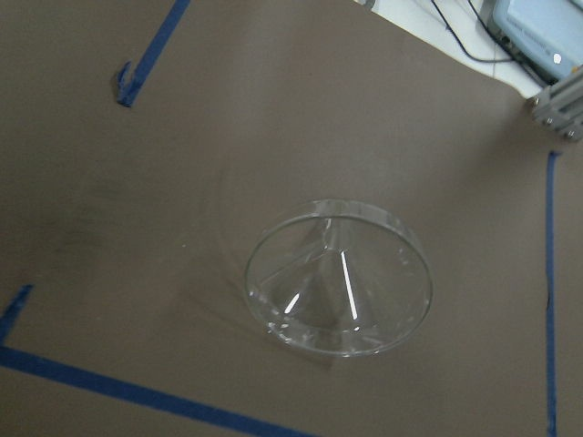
What distance separates the spot at pixel (268, 131) from the camera? Answer in millimetres.
Answer: 333 millimetres
What distance separates the spot at pixel (29, 254) from the camera? Answer in millimetres.
Answer: 246 millimetres
What distance separates the spot at pixel (219, 239) from the camera? Answer in millimetres.
Answer: 290 millimetres
